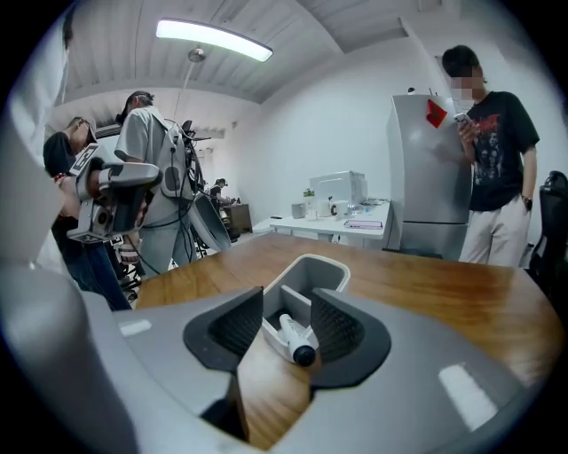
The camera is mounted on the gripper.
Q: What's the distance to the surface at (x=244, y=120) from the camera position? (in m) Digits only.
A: 2.61
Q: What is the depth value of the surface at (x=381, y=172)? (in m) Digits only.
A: 1.21
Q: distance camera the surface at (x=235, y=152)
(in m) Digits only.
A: 3.14
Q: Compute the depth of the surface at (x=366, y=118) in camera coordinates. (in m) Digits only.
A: 1.13
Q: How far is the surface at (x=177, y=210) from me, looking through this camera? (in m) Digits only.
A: 0.56
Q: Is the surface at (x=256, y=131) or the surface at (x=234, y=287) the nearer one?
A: surface at (x=234, y=287)
